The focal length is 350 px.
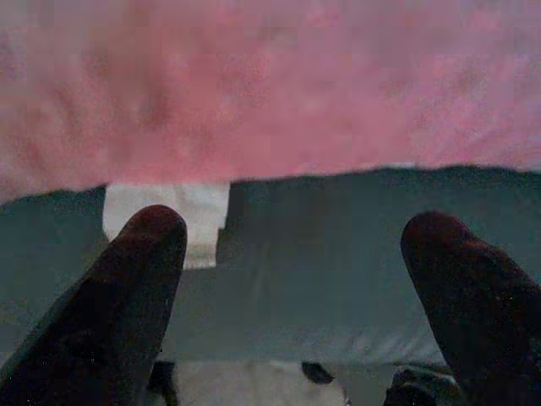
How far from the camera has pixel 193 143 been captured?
13.6cm

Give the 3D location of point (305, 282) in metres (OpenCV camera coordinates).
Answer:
(0.017, 0.041, 0.179)

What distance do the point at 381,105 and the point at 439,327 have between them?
88 millimetres

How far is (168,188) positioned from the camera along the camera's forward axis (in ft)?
0.499

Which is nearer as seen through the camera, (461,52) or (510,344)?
(510,344)

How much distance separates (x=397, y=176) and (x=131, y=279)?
0.152m

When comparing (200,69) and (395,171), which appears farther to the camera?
(395,171)

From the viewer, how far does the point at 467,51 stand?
0.411 ft

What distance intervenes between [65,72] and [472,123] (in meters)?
0.158

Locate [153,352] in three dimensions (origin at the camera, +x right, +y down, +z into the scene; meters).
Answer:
(-0.027, 0.033, 0.076)

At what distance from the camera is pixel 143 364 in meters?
0.071

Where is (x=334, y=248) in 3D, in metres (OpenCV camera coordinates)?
(0.032, 0.023, 0.178)

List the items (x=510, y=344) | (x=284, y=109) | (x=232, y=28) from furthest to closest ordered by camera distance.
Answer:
(x=284, y=109) → (x=232, y=28) → (x=510, y=344)

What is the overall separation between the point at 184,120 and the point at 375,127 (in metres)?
0.078

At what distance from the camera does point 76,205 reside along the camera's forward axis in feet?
0.504

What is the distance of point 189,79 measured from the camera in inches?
4.67

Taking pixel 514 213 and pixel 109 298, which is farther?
pixel 514 213

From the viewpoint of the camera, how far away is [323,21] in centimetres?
11.3

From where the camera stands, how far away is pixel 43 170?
133mm

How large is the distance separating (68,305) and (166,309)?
0.026 metres

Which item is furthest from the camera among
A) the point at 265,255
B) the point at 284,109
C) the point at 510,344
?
the point at 265,255

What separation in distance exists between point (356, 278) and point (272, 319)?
50 millimetres

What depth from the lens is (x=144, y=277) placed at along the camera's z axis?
7.2 centimetres
